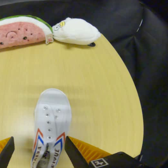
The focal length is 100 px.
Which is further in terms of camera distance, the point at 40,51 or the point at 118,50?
the point at 118,50

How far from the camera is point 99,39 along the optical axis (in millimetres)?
572

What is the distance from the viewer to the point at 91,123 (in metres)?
0.27

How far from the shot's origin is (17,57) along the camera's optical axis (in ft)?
1.00

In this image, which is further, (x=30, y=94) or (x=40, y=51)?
(x=40, y=51)

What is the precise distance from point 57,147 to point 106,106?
0.21 m

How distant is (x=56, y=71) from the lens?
0.32 m

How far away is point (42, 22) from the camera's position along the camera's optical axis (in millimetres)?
298

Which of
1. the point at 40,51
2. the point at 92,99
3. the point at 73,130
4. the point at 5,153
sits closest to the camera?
the point at 5,153

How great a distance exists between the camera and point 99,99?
32.0 centimetres

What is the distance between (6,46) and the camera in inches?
11.20

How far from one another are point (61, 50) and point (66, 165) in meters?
0.45

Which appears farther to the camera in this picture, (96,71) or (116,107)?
(96,71)

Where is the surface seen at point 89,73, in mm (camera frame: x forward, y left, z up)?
(365, -20, 41)

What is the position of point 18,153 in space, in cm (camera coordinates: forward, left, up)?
(15.6, 13.8, -19.6)

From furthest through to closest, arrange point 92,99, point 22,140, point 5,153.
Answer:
point 92,99
point 22,140
point 5,153

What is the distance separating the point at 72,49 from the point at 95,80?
0.592ft

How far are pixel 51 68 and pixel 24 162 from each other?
33.4 cm

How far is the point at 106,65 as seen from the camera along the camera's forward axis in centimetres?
43.1

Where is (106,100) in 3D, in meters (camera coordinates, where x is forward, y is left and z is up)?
(0.328, -0.078, -0.056)

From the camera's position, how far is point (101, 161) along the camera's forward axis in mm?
70

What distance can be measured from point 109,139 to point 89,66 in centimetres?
28.8

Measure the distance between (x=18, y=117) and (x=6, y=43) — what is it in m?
0.31
